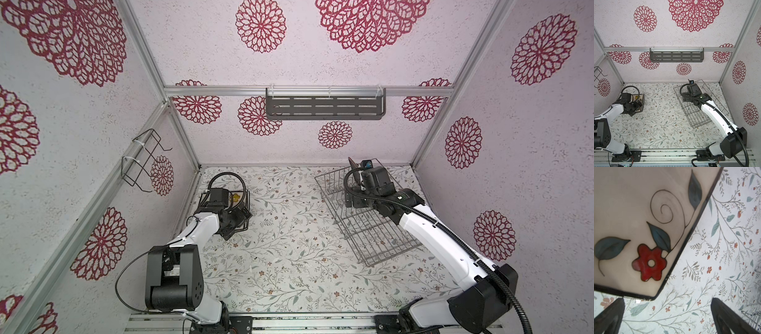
Depth-wise, along the approach, the cream floral plate located at (614, 225) lies in front of the fingers by 0.03 metres.
The lateral correction needed for the cream floral plate located at (614, 225) is to the left.
